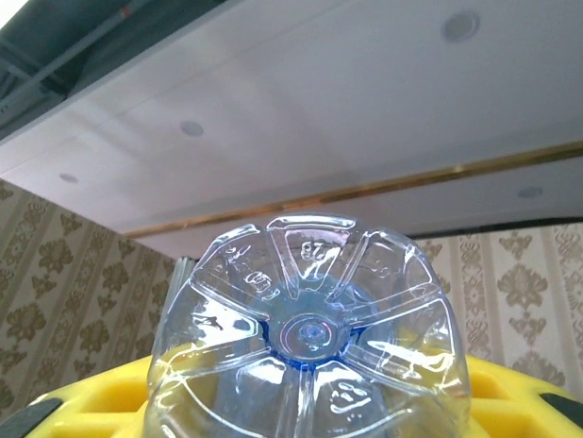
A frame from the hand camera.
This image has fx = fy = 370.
I need to know which is nearer the camera, the surface at 173,149 or the surface at 558,336.

The surface at 558,336

Relative to the camera, is the surface at 201,225 farther off than the surface at 492,107?

Yes

camera to the surface at 229,144 distance pls
In m, please.

2.31 m

Check the photo: how much farther is the surface at 129,225 than the surface at 457,132? In m, please.

1.68 m

